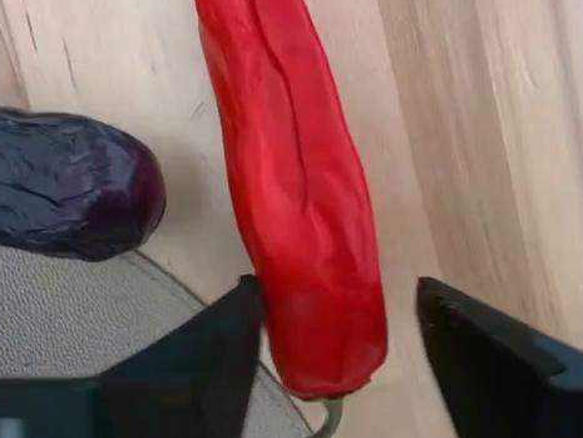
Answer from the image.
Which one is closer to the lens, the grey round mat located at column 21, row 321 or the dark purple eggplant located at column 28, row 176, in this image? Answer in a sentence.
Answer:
Between the grey round mat located at column 21, row 321 and the dark purple eggplant located at column 28, row 176, the one closer to the camera is the dark purple eggplant.
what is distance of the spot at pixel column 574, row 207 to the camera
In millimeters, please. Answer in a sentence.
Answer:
In camera coordinates, the spot at pixel column 574, row 207 has a depth of 124 mm.
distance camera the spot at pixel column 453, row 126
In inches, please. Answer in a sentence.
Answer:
From where the picture was taken, the spot at pixel column 453, row 126 is about 4.8 in away.
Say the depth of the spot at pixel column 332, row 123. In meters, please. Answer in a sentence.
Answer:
Looking through the camera, the spot at pixel column 332, row 123 is about 0.095 m away.
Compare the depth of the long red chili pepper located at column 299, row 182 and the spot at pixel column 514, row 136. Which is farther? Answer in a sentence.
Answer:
Between the long red chili pepper located at column 299, row 182 and the spot at pixel column 514, row 136, the greater distance from the camera belongs to the spot at pixel column 514, row 136.
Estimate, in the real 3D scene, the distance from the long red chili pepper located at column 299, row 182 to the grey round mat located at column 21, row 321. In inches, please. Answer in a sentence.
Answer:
The long red chili pepper located at column 299, row 182 and the grey round mat located at column 21, row 321 sit about 4.3 in from each other.
